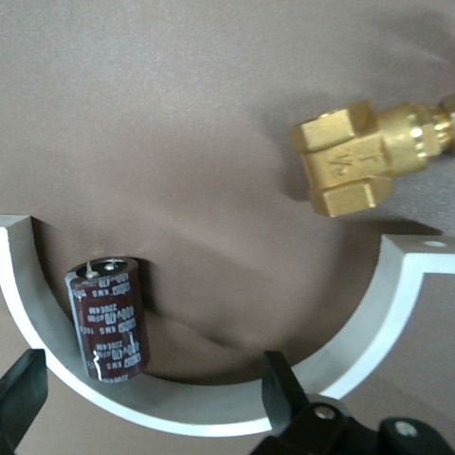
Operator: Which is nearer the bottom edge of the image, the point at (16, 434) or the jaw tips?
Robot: The point at (16, 434)
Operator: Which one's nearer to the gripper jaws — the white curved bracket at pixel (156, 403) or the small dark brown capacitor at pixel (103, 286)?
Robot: The white curved bracket
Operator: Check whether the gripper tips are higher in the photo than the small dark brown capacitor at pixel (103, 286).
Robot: No
